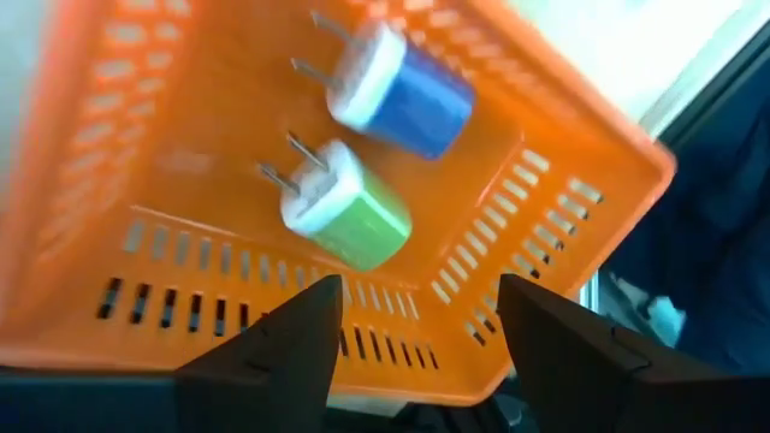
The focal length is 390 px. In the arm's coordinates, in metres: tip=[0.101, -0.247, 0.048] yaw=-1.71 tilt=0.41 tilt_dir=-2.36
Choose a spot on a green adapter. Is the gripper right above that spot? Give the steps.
Green adapter: pixel (349, 217)
Spot straight below the gripper: (390, 231)
Offset right in the picture ≈ -0.013 m
Offset up in the picture ≈ 0.008 m
Picture right, in the arm's axes = (cos(yaw), sin(yaw)) = (cos(-1.71), sin(-1.71)) = (-0.139, -0.990)
Picture up, in the arm's axes = (-sin(yaw), cos(yaw)) = (0.990, -0.139)
Move = offset right × picture right + offset up × picture up = -0.013 × (-0.139, -0.990) + 0.008 × (0.990, -0.139) = (0.010, 0.012) m
New position = tip + move = (0.101, -0.247) + (0.010, 0.012) = (0.111, -0.235) m
Distance to move = √(0.010² + 0.012²) = 0.016 m
Lined up (within 0.02 m)? 0.016 < 0.02, so yes
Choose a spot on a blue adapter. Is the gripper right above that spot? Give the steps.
Blue adapter: pixel (403, 89)
Spot straight below the gripper: (390, 231)
Offset right in the picture ≈ 0.002 m
Offset up in the picture ≈ 0.048 m
Picture right, in the arm's axes = (cos(yaw), sin(yaw)) = (cos(-1.71), sin(-1.71)) = (-0.139, -0.990)
Picture up, in the arm's axes = (-sin(yaw), cos(yaw)) = (0.990, -0.139)
Move = offset right × picture right + offset up × picture up = 0.002 × (-0.139, -0.990) + 0.048 × (0.990, -0.139) = (0.047, -0.009) m
New position = tip + move = (0.101, -0.247) + (0.047, -0.009) = (0.148, -0.256) m
Distance to move = √(0.047² + (-0.009)²) = 0.048 m
Lined up (within 0.02 m)? 0.048 ≥ 0.02, so no
